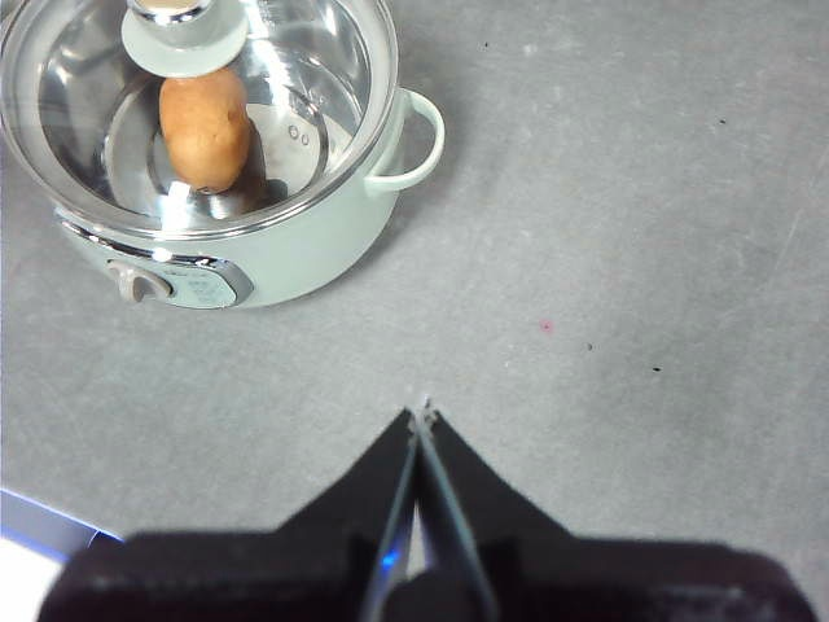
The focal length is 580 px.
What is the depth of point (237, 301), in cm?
39.0
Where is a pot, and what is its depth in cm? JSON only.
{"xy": [306, 246], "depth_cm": 37.0}
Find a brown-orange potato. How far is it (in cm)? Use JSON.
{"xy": [205, 126], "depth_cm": 38.2}
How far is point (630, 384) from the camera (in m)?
0.453
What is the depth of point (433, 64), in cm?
53.7
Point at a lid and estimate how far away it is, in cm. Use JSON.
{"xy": [306, 58], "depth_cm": 44.8}
